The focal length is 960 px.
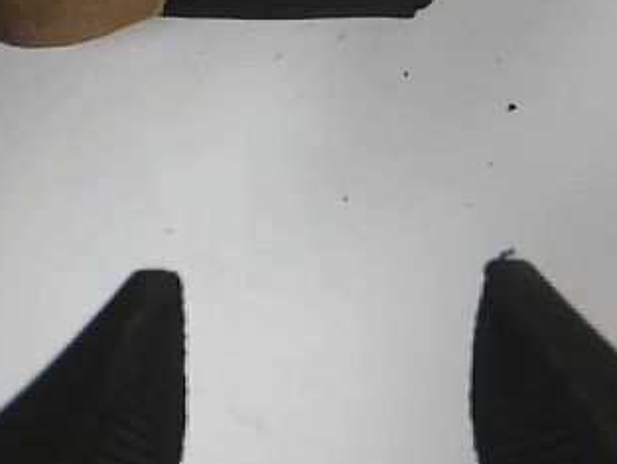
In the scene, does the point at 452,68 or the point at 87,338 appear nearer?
the point at 87,338

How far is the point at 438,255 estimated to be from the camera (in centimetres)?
34.9

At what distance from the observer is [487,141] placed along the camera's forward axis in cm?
33.8

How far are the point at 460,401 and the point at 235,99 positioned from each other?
137 millimetres

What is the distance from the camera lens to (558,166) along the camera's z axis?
0.337 metres

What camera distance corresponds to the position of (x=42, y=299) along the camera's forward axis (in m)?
0.373

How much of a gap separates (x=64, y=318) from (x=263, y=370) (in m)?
0.078

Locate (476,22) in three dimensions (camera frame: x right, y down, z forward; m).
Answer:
(0.058, -0.073, 0.331)

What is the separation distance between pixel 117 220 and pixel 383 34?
120 millimetres

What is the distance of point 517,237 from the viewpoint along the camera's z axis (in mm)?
344

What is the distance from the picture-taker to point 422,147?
342 mm

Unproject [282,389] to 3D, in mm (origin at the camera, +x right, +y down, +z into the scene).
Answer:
(-9, 58, 367)

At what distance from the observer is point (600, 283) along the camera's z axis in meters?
0.343

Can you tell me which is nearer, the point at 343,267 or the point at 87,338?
the point at 87,338

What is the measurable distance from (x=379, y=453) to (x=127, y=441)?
282 millimetres

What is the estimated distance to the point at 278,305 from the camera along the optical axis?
1.182 feet

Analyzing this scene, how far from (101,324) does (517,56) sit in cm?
25.7

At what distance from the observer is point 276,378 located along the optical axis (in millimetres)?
366

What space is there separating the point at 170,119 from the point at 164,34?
3.2 cm

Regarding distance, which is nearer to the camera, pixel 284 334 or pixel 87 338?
pixel 87 338

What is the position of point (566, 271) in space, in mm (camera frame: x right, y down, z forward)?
(92, 14, 344)
